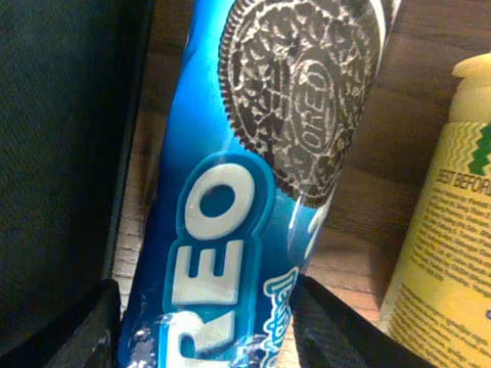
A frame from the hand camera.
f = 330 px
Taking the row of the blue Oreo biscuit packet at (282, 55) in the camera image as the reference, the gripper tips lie below it.
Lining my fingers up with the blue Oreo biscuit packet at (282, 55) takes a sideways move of 0.7 in to the right.
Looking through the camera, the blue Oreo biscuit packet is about 2.6 in away.
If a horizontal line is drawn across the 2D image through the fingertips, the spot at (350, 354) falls below it.
